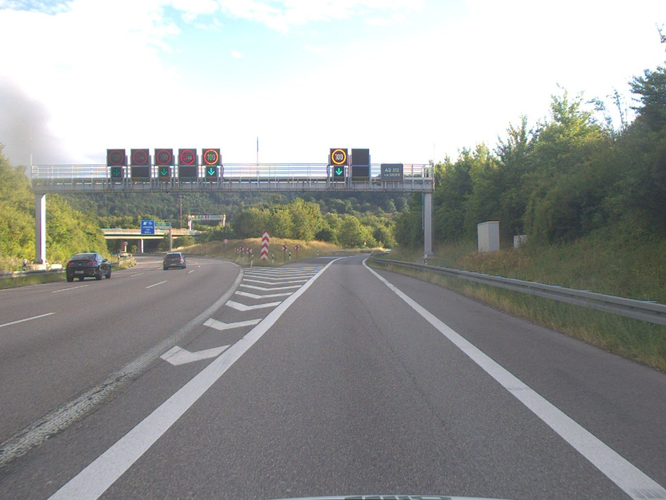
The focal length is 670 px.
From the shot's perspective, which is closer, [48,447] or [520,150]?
[48,447]

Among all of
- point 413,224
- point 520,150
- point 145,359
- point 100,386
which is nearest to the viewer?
point 100,386

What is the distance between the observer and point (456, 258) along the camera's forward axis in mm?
43535

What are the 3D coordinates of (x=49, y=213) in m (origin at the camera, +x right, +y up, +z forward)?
(-26.78, 3.34, 64.84)

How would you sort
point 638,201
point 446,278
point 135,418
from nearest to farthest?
point 135,418
point 638,201
point 446,278

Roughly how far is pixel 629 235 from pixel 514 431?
18.8 m

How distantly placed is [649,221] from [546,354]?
15.5 meters

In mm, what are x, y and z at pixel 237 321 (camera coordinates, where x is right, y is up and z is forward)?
(-2063, -1471, 14606)

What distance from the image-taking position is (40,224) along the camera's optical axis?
2082 inches

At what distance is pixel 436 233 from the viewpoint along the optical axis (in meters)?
62.0

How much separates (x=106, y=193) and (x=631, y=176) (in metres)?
41.3

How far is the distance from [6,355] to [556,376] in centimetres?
769

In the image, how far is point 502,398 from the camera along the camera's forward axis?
7.21 meters

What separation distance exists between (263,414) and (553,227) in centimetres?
2628

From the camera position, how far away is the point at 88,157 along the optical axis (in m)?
51.8

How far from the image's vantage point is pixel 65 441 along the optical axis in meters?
5.52

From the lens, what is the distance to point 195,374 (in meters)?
8.49

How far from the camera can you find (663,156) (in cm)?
1887

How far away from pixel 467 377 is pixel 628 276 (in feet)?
39.7

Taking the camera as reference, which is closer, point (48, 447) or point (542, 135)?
point (48, 447)

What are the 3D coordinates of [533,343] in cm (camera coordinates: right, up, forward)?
(348, -155, 1154)

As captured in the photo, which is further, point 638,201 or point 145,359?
point 638,201

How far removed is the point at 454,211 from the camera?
57.0 meters
